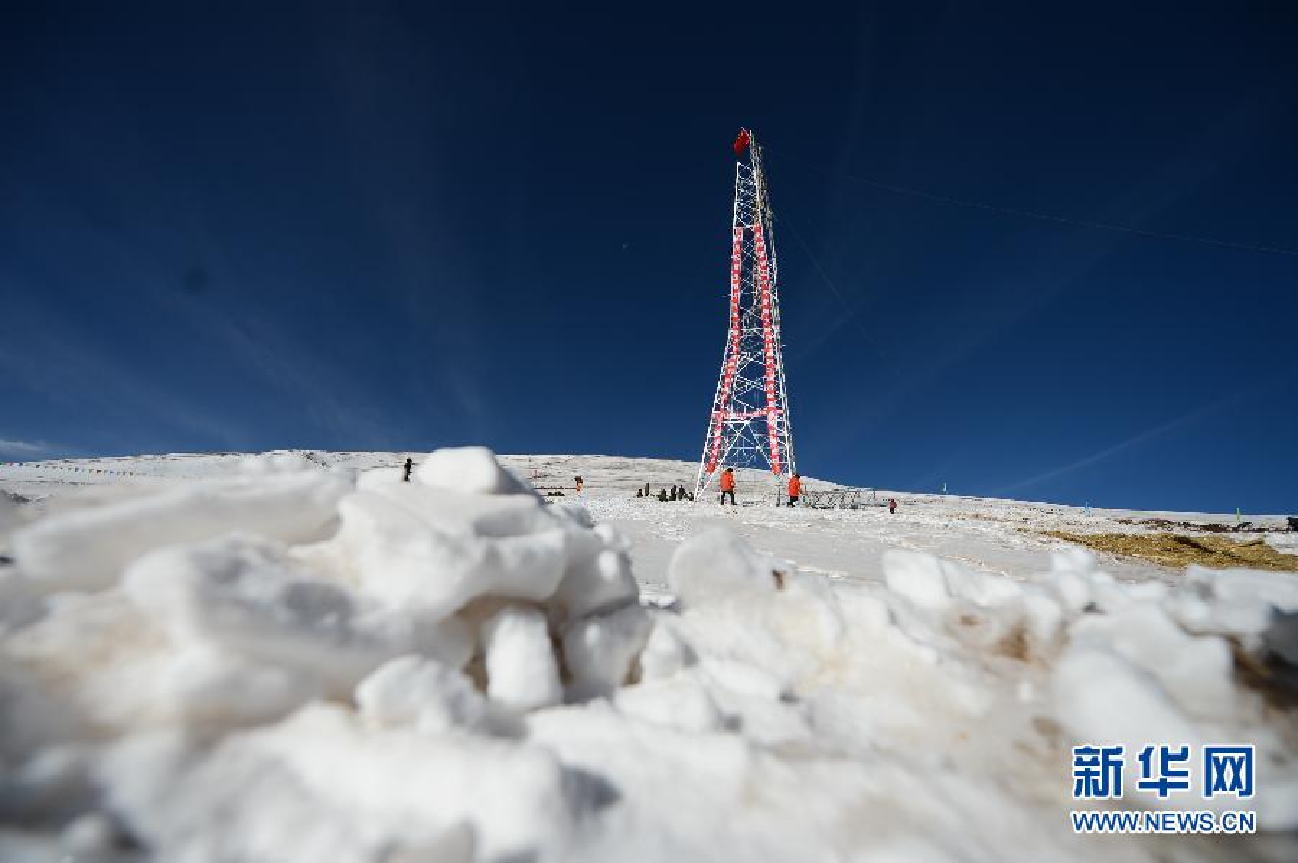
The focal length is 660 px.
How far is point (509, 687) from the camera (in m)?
0.424
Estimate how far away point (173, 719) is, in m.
0.341
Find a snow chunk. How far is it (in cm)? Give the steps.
Position in the image: (173, 524)
Endpoints: (18, 556), (349, 487)
Size in pixels = sqrt((349 - 18)^2 + (556 - 487)^2) = 338 px
True size: about 22.0 cm
Distance = focal length * true size / size in pixels = 660 * 22.0 / 338 = 43.0 cm
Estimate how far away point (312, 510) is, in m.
0.477
